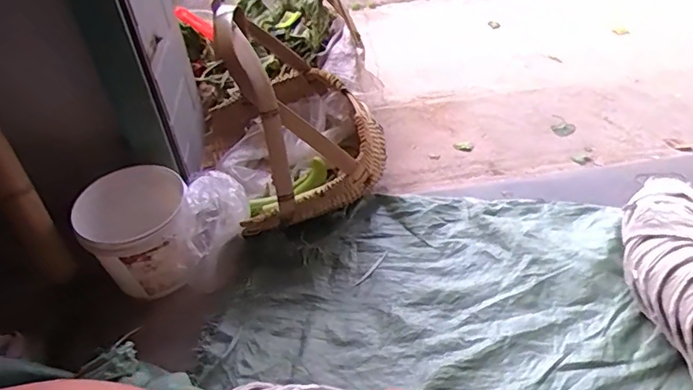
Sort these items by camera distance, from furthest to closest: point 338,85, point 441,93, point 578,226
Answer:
point 441,93 → point 338,85 → point 578,226

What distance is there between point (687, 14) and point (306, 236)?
5.740ft

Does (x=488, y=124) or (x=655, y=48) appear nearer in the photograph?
(x=488, y=124)

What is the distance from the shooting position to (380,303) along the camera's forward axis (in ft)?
3.175

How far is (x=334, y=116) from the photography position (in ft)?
4.025

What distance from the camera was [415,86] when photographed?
5.270ft

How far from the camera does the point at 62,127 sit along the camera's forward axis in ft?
3.217

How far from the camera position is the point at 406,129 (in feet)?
4.583

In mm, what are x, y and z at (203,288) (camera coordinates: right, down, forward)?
(-278, 182, 999)

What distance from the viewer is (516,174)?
1232 mm

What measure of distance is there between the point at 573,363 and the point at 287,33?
1045mm

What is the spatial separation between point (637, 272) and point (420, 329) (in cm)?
38.5

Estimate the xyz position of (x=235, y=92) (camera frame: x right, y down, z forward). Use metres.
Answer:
(-0.285, -0.263, 1.314)

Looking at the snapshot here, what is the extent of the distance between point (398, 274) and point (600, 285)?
375 mm

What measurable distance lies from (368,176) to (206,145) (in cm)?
44.4

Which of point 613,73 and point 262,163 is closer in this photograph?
point 262,163

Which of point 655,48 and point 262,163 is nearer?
point 262,163

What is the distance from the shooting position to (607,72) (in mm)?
1610

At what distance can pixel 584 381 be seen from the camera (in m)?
0.842

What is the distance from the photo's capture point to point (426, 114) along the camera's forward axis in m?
1.451

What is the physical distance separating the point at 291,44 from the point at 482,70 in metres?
0.647

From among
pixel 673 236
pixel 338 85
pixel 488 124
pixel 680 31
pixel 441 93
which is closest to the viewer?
pixel 673 236

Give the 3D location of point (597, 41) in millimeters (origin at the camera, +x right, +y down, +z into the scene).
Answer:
(865, -530, 1783)
